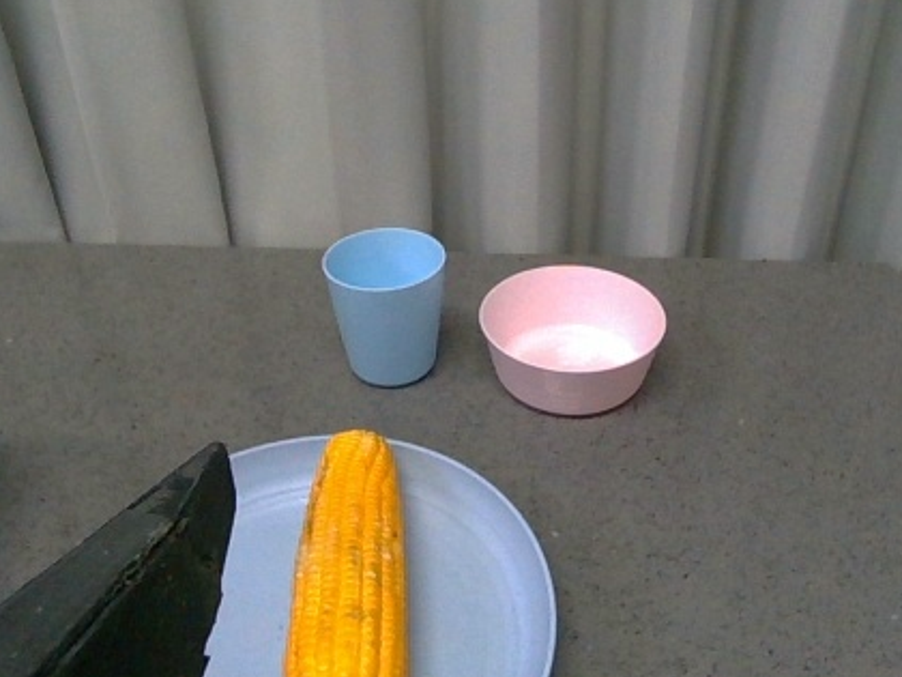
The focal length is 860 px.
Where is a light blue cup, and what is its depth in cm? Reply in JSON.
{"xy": [379, 332], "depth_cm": 53.2}
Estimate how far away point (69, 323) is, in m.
0.629
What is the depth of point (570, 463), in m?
0.500
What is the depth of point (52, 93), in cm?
67.7
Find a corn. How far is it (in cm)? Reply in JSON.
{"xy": [346, 669], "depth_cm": 33.2}
